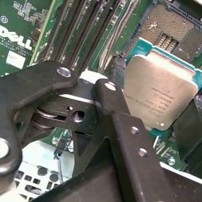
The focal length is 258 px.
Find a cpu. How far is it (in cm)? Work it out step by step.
Pixel: (163, 84)
Edges: (125, 70), (186, 107)
Size in the image = √((186 − 125)² + (107 − 70)²) = 71 px
Actual size ≈ 4.3 cm
Distance from the camera = focal length × actual size / size in the image = 258 × 4.3 / 71 = 15.6 cm
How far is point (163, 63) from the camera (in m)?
0.14
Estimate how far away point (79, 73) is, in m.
0.20
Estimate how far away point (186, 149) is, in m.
0.14
